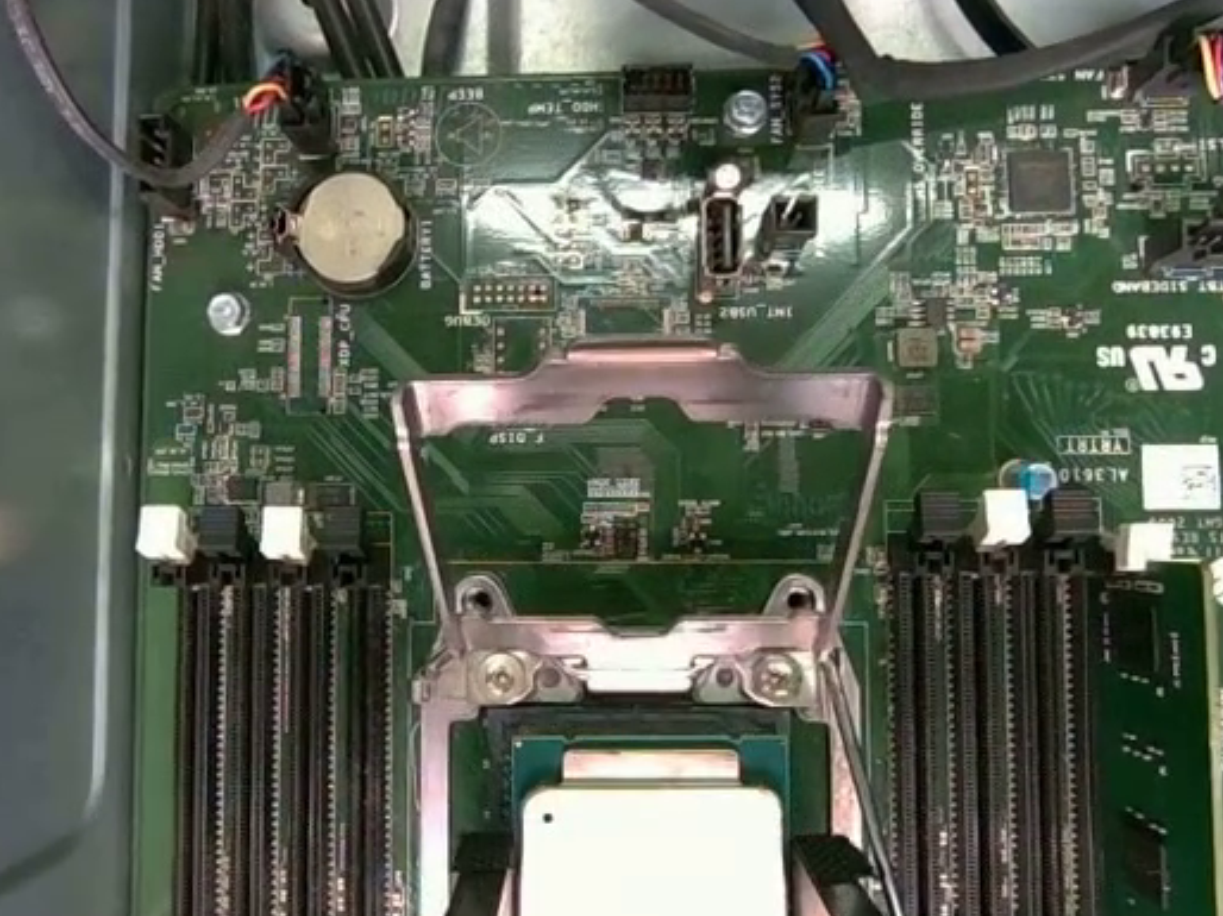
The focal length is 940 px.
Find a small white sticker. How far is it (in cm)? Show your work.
Location: (1183, 474)
Edge pixels: (1143, 478), (1219, 478)
Apparent size = 1219 - 1143 = 76 px
Physical size ≈ 1.3 cm
Distance from the camera = focal length × physical size / apparent size = 940 × 1.3 / 76 = 16.1 cm
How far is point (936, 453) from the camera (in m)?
0.165
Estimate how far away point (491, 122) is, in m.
0.172
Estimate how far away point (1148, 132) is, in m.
0.166
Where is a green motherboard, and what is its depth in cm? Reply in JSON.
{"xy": [1083, 277], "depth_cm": 16.5}
